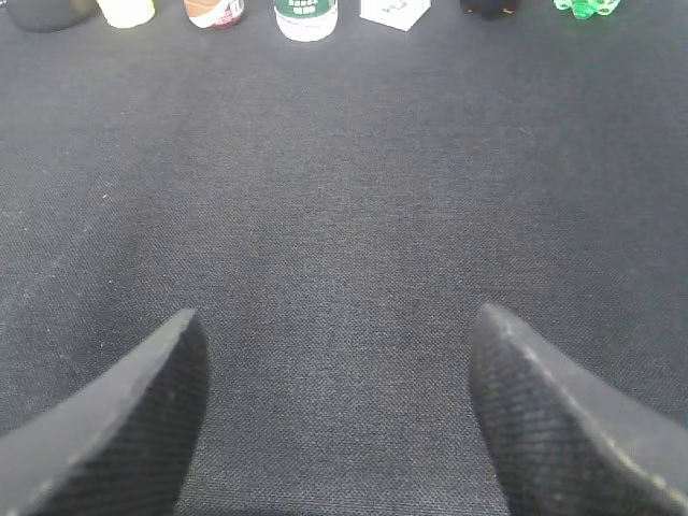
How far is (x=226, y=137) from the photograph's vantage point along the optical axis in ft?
1.360

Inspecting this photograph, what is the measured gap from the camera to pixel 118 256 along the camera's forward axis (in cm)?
34.7

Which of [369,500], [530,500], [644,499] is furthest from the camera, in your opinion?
[369,500]

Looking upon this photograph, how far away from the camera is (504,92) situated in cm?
42.5

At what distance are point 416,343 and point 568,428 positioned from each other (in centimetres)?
22.3

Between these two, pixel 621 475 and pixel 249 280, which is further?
pixel 249 280

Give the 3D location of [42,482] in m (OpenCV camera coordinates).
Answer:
(-0.036, 0.029, 0.062)

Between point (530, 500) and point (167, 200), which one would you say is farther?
point (167, 200)

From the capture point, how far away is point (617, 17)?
18.86 inches

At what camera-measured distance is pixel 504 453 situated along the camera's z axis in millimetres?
100

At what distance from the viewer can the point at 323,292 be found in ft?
1.059

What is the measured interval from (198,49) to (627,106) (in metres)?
0.367

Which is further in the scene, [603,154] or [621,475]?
[603,154]

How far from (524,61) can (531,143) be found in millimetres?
99

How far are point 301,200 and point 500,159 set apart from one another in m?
0.146

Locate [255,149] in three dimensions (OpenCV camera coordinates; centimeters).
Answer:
(-6.9, -6.7, 40.3)

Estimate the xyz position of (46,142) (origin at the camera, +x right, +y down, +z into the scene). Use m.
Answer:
(-0.237, -0.076, 0.421)

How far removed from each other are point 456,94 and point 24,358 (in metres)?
0.353

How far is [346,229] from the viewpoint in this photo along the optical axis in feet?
1.156

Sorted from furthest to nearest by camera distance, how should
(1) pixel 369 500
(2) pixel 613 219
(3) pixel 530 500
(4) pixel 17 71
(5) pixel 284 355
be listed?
(4) pixel 17 71
(2) pixel 613 219
(5) pixel 284 355
(1) pixel 369 500
(3) pixel 530 500

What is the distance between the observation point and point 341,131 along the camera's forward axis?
16.14 inches

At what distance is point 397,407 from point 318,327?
6.5cm

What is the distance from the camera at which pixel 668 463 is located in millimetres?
65
